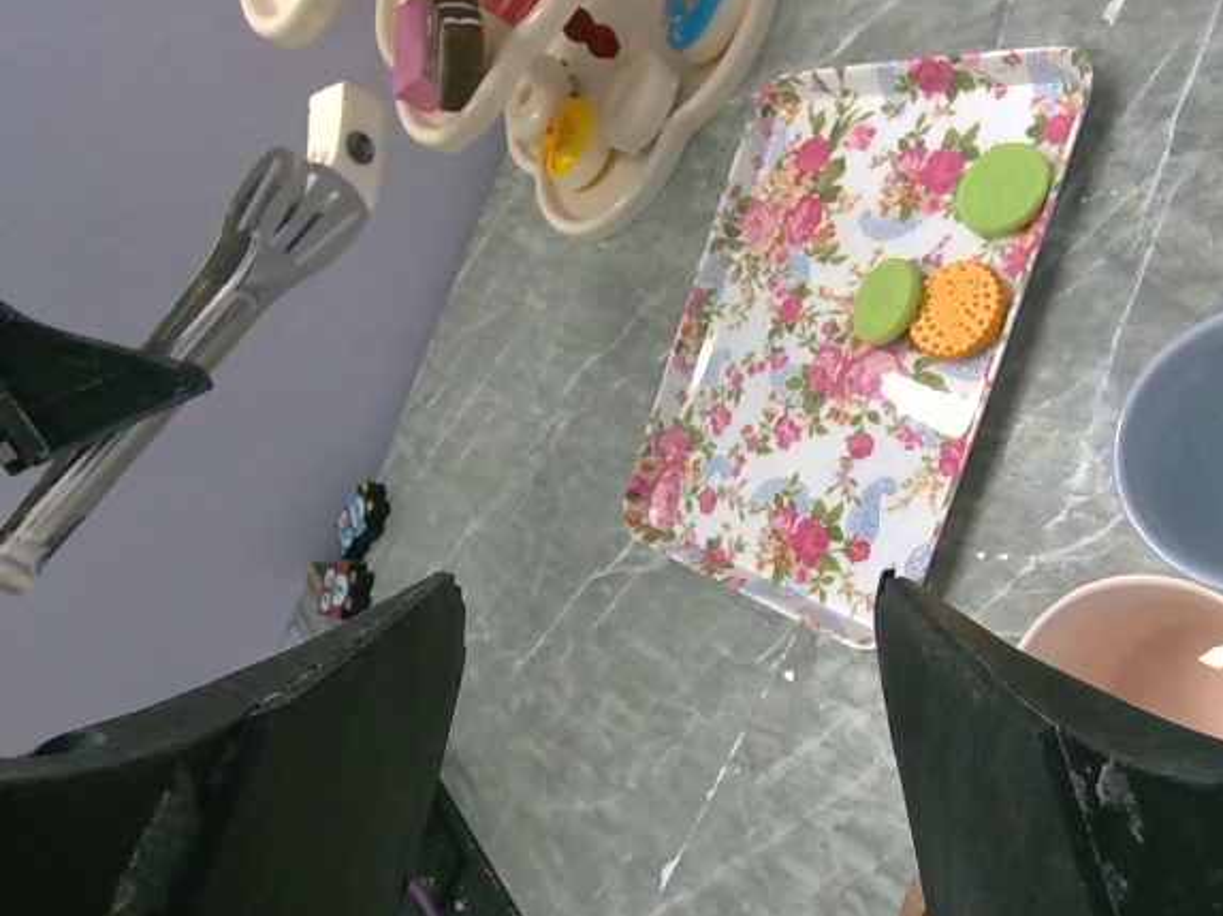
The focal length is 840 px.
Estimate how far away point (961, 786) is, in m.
0.099
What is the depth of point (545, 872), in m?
0.547
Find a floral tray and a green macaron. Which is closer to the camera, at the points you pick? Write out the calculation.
Floral tray: pixel (803, 455), depth ~ 45.7 cm
Green macaron: pixel (1004, 188), depth ~ 39.5 cm
Depths: 39.5 < 45.7
Closer to the camera: green macaron
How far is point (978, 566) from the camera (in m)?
0.383
